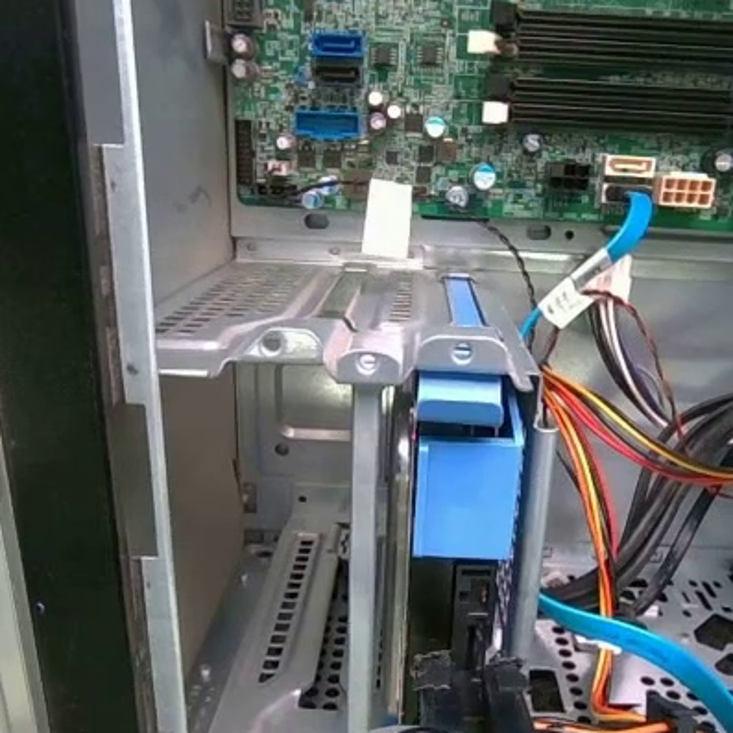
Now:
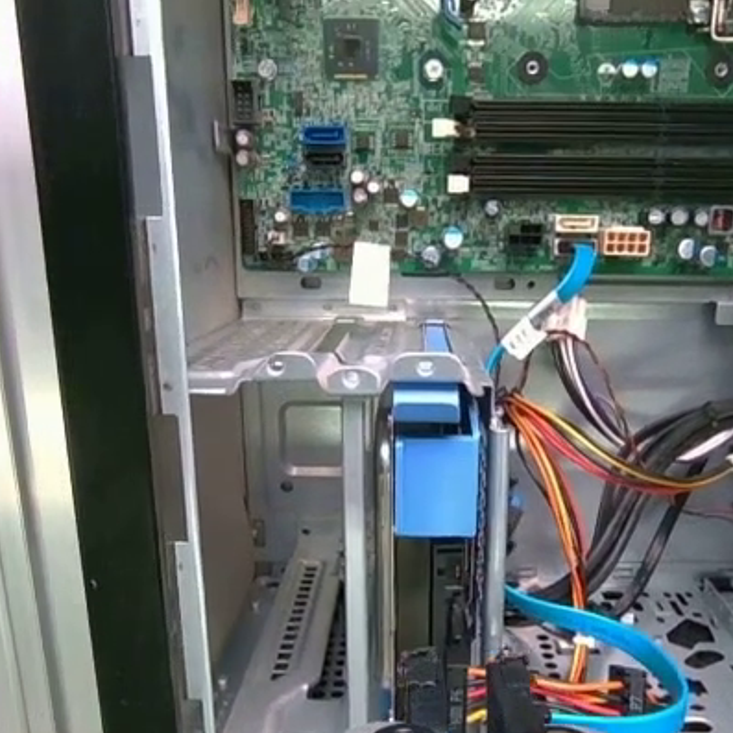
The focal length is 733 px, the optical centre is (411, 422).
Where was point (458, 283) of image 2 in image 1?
[487, 230]
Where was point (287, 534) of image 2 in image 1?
[281, 501]
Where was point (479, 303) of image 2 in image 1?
[510, 254]
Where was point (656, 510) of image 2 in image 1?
[691, 495]
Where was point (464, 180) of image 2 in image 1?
[502, 107]
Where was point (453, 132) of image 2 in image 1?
[492, 47]
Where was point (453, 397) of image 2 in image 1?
[494, 393]
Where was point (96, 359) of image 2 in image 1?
[37, 332]
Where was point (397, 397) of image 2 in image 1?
[424, 389]
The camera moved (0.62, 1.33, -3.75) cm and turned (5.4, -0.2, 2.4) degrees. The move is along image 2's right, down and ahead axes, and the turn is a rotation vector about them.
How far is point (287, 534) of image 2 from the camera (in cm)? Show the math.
In image 1: (281, 501)
Lens distortion: small
With the camera's turn undone = (281, 501) rotated by (-5.4, 0.2, -2.4) degrees = (287, 577)
Parallax in y = 577 - 534 = 43 px
Pixels from centre = 577 - 422 = 155 px
Depth = (focal length * move down - pixels from centre * move ahead) / parallax = (733 * 1.33 - 155 * (-3.75)) / 43 = (974.89 - (-581.25)) / 43 = 1556.14 / 43 = 36.2 cm
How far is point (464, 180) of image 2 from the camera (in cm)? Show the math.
In image 1: (502, 107)
Lens distortion: small
With the camera's turn undone = (502, 107) rotated by (-5.4, 0.2, -2.4) degrees = (490, 182)
Parallax in x = 490 - 464 = 26 px
Pixels from centre = 490 - 411 = 79 px
Depth = (focal length * move right - pixels from centre * move ahead) / parallax = (733 * 0.62 - 79 * (-3.75)) / 26 = (454.46 - (-296.25)) / 26 = 750.71 / 26 = 28.9 cm
